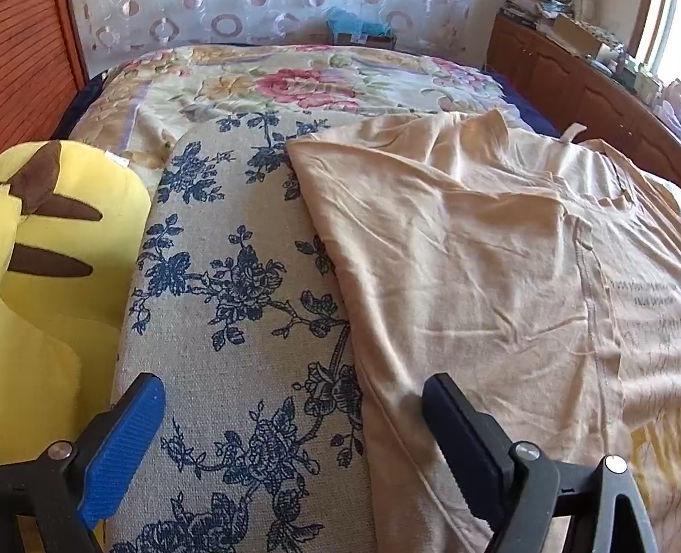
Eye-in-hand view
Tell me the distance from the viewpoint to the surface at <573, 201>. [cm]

The camera is 19.9 centimeters from the surface at <573, 201>.

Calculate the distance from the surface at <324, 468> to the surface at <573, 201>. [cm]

22.2 centimeters or so.

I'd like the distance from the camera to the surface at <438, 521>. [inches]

About 3.4 inches from the camera.

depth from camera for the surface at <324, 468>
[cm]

Roughly 9.6 centimeters.

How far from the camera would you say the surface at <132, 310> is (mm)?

116 millimeters, roughly.

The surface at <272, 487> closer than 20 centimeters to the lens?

yes

